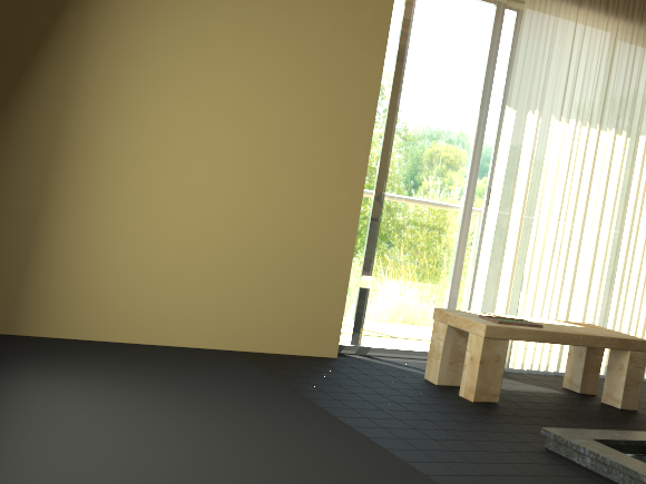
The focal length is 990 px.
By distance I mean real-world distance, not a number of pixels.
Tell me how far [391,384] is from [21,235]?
78.1 inches

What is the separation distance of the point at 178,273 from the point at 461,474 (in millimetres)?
2205

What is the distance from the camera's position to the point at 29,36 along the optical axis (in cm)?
482

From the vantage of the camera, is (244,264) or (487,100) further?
(487,100)

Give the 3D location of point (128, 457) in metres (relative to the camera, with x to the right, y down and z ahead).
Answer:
(-0.62, 0.69, 3.21)

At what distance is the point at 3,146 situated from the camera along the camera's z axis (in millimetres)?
4833

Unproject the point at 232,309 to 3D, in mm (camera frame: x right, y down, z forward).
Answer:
(-488, 367, 5400)

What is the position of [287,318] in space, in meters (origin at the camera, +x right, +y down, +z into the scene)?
(-0.19, 0.43, 5.54)

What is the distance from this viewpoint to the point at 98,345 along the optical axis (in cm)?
501

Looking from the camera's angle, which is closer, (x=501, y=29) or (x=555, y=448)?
(x=555, y=448)

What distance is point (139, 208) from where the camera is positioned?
16.8ft

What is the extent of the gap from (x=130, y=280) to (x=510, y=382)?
88.9 inches

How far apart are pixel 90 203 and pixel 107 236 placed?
0.19m

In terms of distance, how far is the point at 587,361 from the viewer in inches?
224

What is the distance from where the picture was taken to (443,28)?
5922 millimetres

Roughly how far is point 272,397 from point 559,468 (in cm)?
129

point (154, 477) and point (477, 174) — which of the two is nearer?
point (154, 477)

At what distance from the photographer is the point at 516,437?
4.31m

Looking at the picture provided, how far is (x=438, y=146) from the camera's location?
6.00 meters

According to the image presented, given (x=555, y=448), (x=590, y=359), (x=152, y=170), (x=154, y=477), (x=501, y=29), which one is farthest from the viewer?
(x=501, y=29)

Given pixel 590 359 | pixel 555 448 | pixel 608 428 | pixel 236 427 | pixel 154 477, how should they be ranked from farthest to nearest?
pixel 590 359, pixel 608 428, pixel 555 448, pixel 236 427, pixel 154 477

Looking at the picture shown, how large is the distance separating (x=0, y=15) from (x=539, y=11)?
122 inches

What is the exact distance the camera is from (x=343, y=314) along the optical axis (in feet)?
18.6
